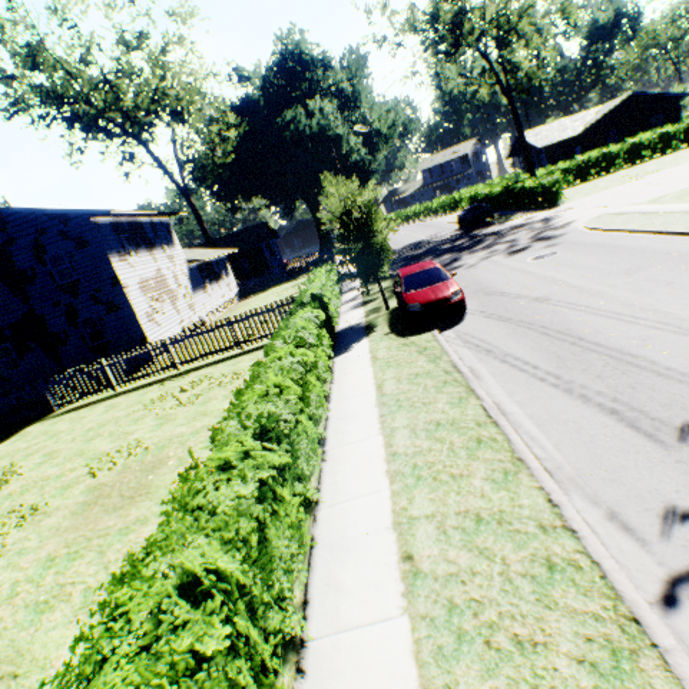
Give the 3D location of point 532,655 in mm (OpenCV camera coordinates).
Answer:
(1592, 2623, 3843)

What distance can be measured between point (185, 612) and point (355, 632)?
6.81 ft

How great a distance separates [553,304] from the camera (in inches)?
491

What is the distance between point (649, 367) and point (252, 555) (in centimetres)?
707

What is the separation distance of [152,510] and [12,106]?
165 feet

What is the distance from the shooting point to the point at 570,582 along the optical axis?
4346mm

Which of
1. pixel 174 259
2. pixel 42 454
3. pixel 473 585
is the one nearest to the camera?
pixel 473 585

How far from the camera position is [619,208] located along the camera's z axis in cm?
2272

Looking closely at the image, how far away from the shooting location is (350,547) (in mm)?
5903

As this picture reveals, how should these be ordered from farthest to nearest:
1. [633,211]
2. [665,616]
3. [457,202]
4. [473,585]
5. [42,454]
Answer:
1. [457,202]
2. [633,211]
3. [42,454]
4. [473,585]
5. [665,616]

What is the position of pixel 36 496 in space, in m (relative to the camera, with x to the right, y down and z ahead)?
(-7.82, 3.85, 11.98)

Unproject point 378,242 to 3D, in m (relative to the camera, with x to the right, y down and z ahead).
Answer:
(1.32, -3.83, 17.10)

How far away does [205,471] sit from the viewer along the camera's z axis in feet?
19.3

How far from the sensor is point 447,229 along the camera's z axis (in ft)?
141

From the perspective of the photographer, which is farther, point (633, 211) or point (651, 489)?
point (633, 211)

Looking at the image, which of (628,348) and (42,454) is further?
(42,454)

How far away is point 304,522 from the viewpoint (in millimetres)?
6758

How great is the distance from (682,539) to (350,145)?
189 feet

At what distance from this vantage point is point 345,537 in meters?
6.12

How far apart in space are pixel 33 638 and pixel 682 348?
1113cm

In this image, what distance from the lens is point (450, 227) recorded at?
44.9 meters

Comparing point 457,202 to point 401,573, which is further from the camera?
point 457,202

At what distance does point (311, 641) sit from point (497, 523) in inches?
95.7
